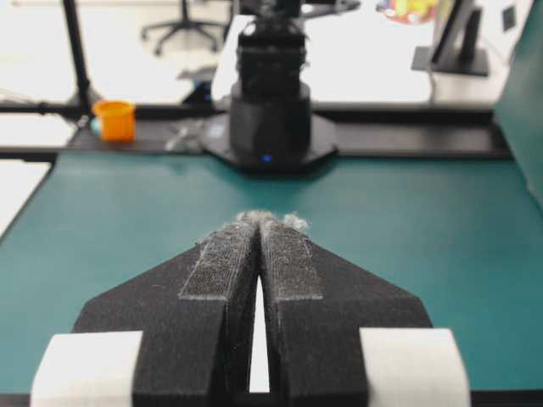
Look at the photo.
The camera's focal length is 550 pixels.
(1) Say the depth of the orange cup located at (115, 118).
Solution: I'd estimate 841mm.
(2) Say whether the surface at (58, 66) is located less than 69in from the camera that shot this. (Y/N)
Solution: N.
